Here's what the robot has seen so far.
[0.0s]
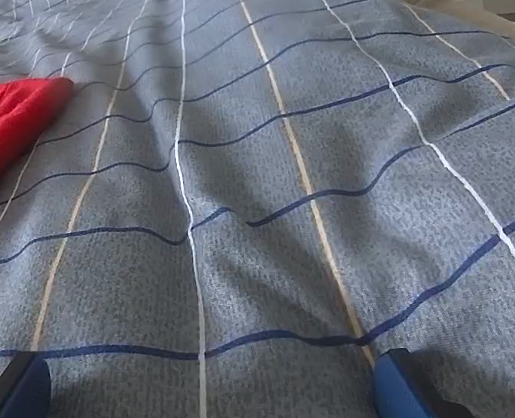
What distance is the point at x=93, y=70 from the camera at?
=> Roughly 0.302 meters.
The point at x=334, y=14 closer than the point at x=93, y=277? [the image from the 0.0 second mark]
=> Nope.
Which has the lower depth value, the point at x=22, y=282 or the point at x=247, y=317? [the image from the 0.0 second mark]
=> The point at x=247, y=317.
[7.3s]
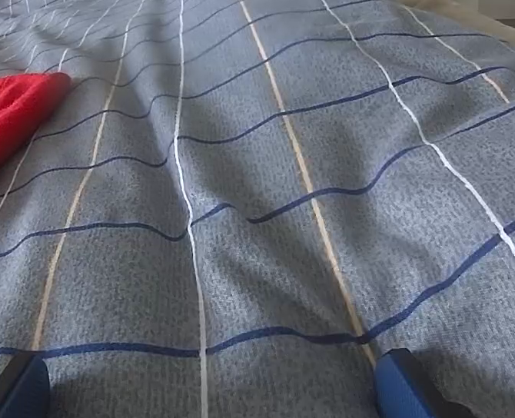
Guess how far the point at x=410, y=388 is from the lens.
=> Roughly 0.084 meters.
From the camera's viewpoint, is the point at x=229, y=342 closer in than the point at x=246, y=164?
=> Yep.
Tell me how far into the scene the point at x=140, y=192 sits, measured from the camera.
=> Roughly 0.174 meters.
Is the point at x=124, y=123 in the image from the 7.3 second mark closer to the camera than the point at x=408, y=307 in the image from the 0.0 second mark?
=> Nope.
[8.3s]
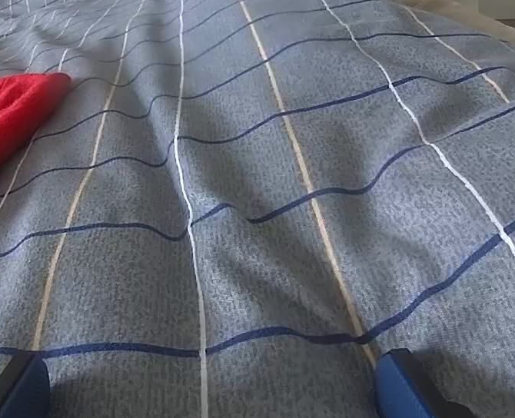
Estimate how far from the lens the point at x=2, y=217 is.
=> Roughly 0.181 meters.
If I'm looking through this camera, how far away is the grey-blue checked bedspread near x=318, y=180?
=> Roughly 0.155 meters.
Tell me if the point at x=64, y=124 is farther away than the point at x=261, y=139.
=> Yep.
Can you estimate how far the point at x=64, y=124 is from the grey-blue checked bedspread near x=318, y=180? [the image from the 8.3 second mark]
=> Roughly 0.160 meters.
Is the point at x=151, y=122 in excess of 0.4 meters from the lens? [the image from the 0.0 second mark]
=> Nope.
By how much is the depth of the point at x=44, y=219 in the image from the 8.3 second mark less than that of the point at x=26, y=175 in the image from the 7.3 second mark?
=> 0.042 meters.
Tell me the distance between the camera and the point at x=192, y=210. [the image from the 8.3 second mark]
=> Roughly 0.160 meters.
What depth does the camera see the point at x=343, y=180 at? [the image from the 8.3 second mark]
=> Roughly 0.152 meters.
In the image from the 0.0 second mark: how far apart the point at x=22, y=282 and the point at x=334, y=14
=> Roughly 0.215 meters.
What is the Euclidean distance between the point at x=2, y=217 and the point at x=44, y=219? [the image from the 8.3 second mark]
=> Roughly 0.032 meters.
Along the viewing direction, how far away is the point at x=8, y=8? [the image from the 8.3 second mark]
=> Roughly 0.940 meters.
